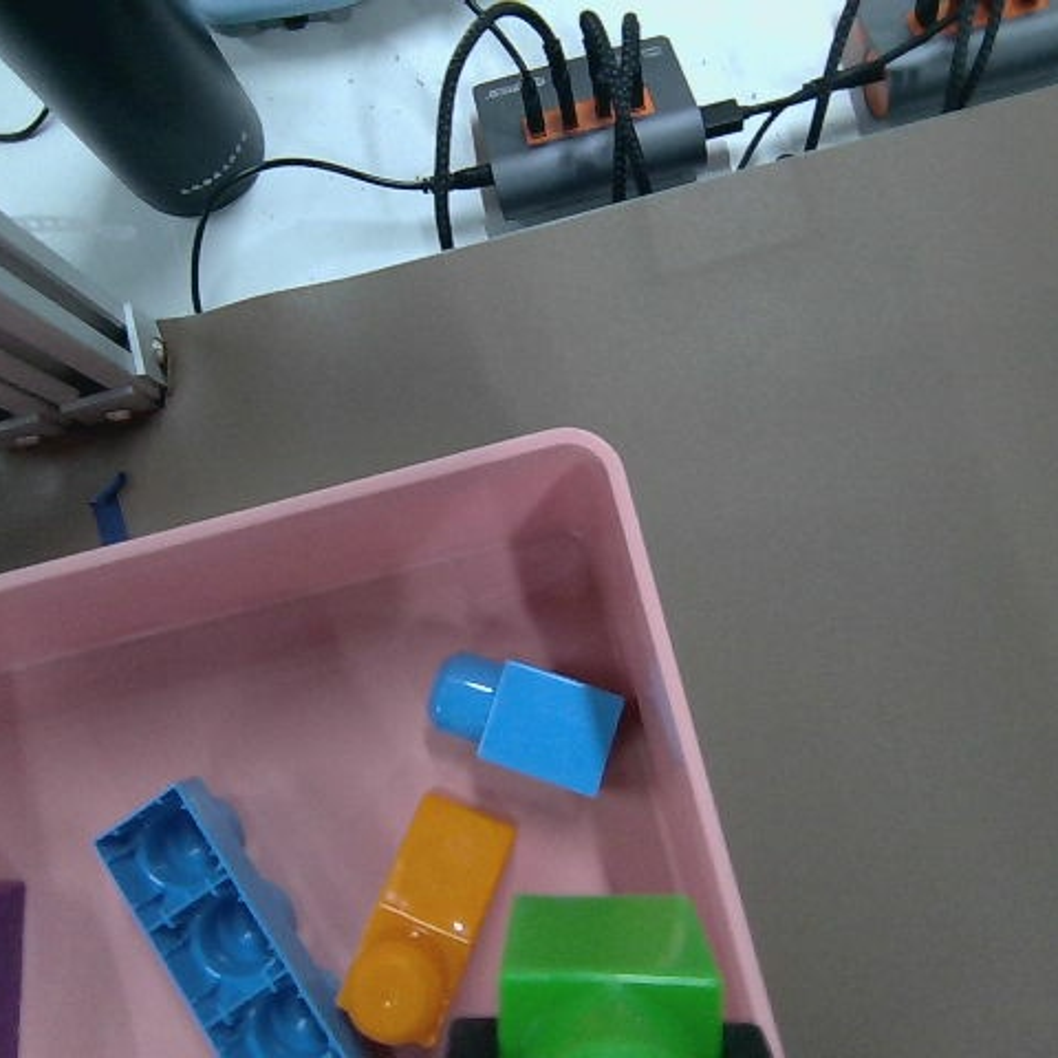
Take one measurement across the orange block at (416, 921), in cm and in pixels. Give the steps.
Actual size ≈ 3.0 cm
Edge pixels: (378, 906), (472, 943)
Size in the image = √((472 - 378)² + (943 - 906)²) = 101 px
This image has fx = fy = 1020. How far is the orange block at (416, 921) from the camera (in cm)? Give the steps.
Depth = focal length × actual size / size in the image = 1020 × 3.0 / 101 = 30.3 cm
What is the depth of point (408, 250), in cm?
47.9
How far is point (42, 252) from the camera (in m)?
0.30
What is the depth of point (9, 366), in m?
0.31
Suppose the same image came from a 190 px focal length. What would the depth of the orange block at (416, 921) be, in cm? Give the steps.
Depth = focal length × actual size / size in the image = 190 × 3.0 / 101 = 5.6 cm
